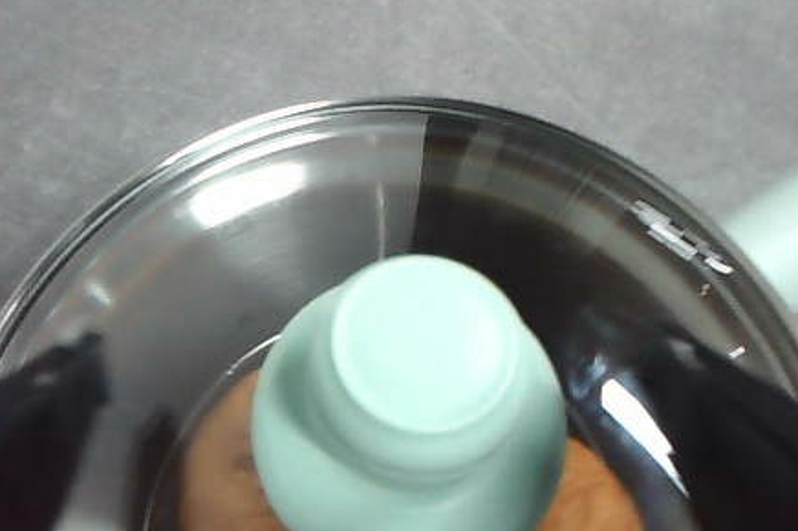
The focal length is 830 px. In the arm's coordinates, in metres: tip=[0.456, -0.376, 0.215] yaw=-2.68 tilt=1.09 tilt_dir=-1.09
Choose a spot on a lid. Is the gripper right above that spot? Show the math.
Lid: pixel (200, 260)
Going straight down, the gripper lands at: (381, 352)
Error right in the image ≈ -0.040 m
Error up in the image ≈ 0.042 m
Image right, in the arm's axes = (cos(yaw), sin(yaw)) = (cos(-2.68), sin(-2.68)) = (-0.895, -0.445)
Image up, in the arm's axes = (-sin(yaw), cos(yaw)) = (0.445, -0.895)
Move = error right * image right + error up * image up = -0.040 * (-0.895, -0.445) + 0.042 * (0.445, -0.895) = (0.054, -0.020) m
Goal = tip + move = (0.456, -0.376) + (0.054, -0.020) = (0.510, -0.396) m
Length of the move = sqrt(0.054^2 + (-0.020)^2) = 0.058 m
Lined up (within 0.02 m)? 0.058 >= 0.02, so no
